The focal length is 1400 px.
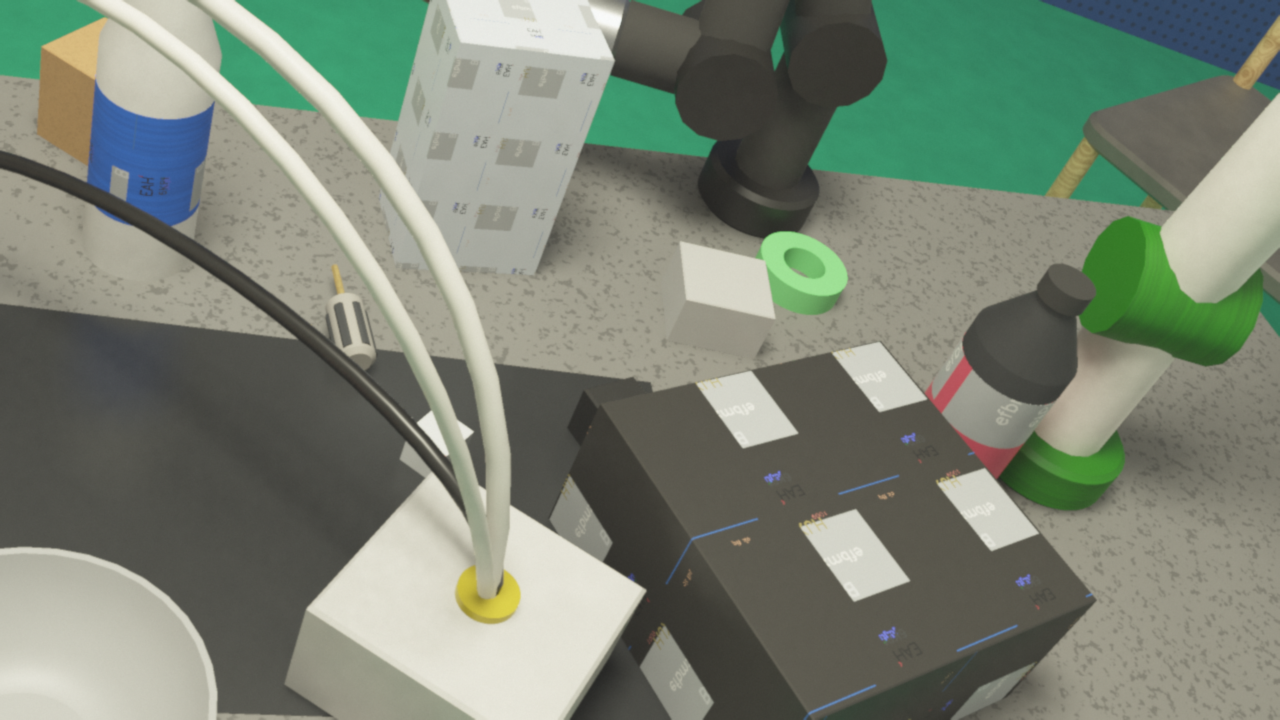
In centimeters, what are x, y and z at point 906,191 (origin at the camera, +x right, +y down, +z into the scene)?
(21.5, -13.6, 113.4)

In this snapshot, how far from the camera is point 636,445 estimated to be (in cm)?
69.3

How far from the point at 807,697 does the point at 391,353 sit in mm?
333

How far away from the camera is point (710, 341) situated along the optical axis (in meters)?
0.909

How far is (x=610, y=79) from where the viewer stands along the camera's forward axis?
7.732 feet

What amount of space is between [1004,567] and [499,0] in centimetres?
41.8

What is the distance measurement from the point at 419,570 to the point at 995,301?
0.582m

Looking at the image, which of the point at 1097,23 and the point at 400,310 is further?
the point at 1097,23

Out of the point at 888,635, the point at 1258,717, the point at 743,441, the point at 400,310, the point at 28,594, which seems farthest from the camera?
the point at 1258,717

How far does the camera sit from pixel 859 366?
796 millimetres

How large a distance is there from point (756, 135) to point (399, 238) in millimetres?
276

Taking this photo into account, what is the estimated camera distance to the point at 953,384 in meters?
0.836

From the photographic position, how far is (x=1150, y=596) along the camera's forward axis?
0.887 metres

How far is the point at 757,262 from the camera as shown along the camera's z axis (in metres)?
0.933

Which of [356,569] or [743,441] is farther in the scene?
[743,441]

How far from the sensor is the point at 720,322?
897mm

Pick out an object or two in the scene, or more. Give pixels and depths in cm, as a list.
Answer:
- bottle (1013, 366): 80.3 cm

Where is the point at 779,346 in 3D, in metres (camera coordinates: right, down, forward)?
(0.093, -0.009, 0.941)
